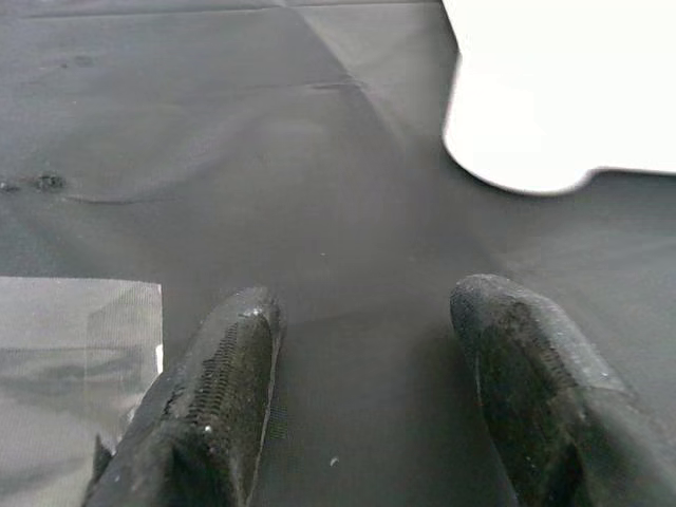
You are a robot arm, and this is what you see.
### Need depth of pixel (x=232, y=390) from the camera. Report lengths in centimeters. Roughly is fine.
Around 7 centimeters.

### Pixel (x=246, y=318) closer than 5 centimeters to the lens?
no

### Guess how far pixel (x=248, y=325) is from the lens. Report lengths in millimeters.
I'd estimate 78 millimeters.

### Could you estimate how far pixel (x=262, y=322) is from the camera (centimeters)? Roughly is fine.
The depth is 8 centimeters.

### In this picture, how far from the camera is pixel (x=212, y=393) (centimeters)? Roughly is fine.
6 centimeters, roughly.

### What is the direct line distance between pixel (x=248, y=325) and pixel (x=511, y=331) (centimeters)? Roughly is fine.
approx 5 centimeters

